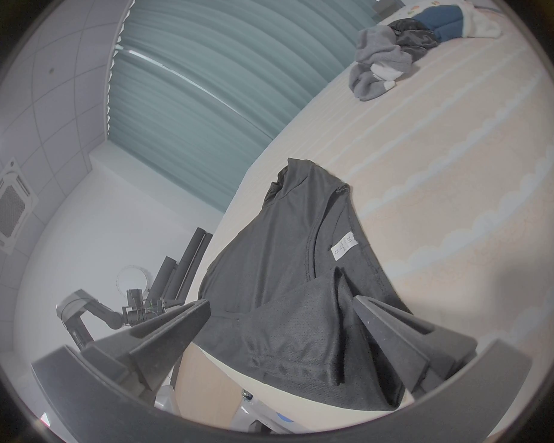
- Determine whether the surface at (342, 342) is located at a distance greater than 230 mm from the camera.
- Nope
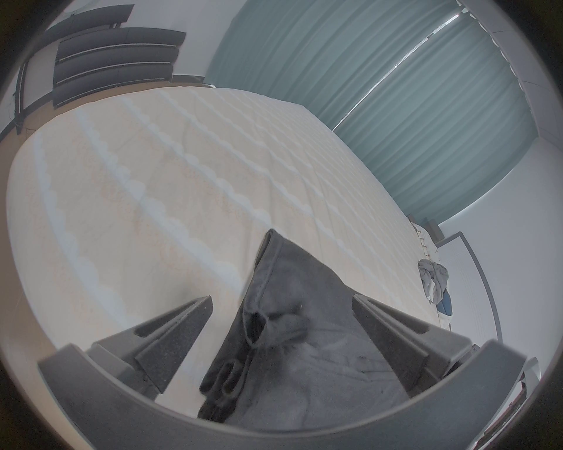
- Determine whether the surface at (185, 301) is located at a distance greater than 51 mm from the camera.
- Yep
